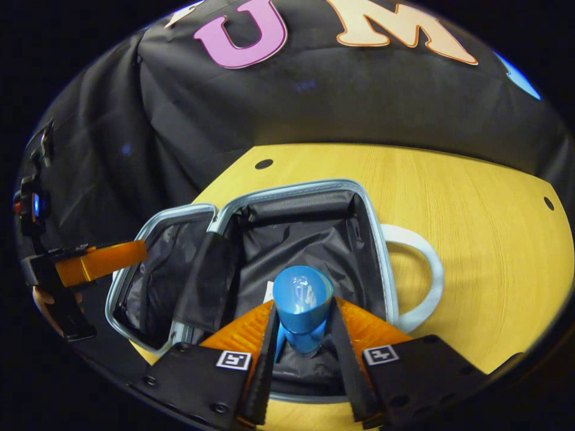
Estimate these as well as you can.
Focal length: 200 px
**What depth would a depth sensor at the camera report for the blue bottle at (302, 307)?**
Around 93 mm.

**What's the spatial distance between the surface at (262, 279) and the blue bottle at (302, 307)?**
Around 196 mm.

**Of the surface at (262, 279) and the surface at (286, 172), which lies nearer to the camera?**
The surface at (262, 279).

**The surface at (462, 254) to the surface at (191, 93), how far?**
Around 839 mm.

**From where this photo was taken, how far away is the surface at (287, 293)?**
Around 102 mm.

